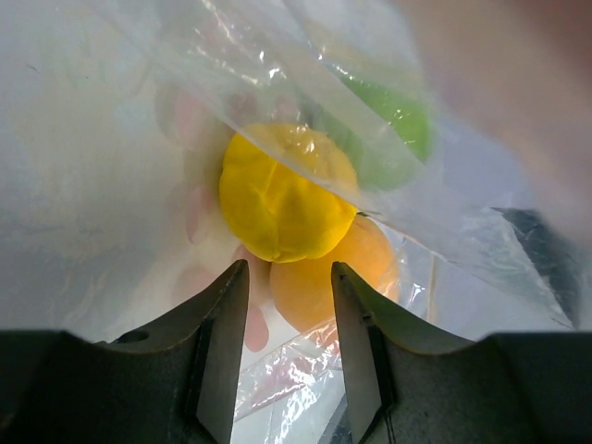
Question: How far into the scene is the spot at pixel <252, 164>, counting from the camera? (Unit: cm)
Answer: I'd estimate 15.5 cm.

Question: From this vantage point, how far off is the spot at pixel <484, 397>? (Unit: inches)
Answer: The depth is 1.6 in.

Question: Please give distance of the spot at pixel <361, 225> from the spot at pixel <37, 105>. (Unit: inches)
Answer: Around 5.7 in.

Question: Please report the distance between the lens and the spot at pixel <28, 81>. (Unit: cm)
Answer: Approximately 9.7 cm.

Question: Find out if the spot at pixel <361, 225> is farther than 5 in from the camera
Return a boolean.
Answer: true

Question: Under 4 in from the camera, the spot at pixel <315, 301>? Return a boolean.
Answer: false

